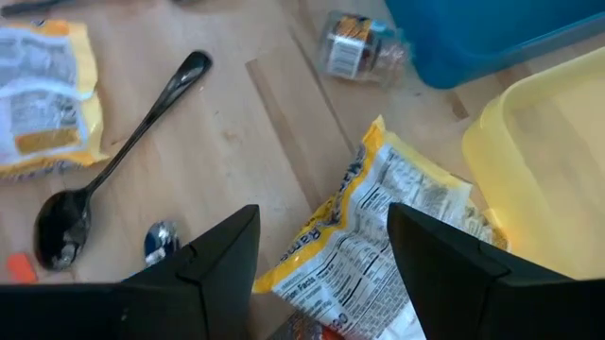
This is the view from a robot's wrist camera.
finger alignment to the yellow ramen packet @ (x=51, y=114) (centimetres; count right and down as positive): (-18.2, -1.7)
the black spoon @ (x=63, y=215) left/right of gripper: left
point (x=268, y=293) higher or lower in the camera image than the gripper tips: lower
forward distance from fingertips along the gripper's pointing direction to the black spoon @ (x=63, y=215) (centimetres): 9.9
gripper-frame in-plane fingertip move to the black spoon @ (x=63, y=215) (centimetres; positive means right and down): (-18.3, 5.4)
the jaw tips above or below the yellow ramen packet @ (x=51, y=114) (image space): below
